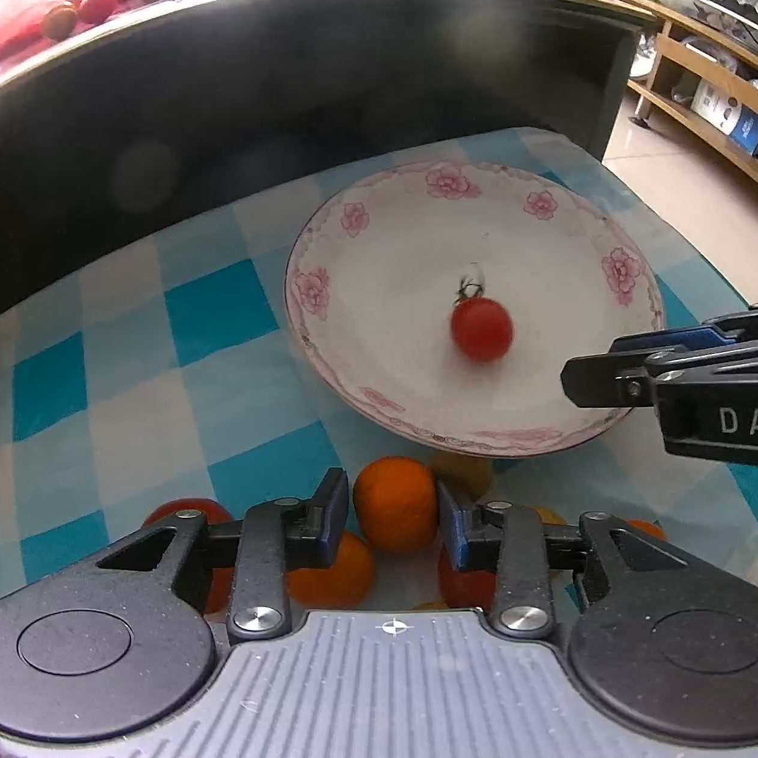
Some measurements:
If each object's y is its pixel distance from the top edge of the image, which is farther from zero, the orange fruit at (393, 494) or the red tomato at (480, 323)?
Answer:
The orange fruit.
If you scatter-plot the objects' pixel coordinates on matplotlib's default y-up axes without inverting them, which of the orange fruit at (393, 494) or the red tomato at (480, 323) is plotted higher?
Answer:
The orange fruit.
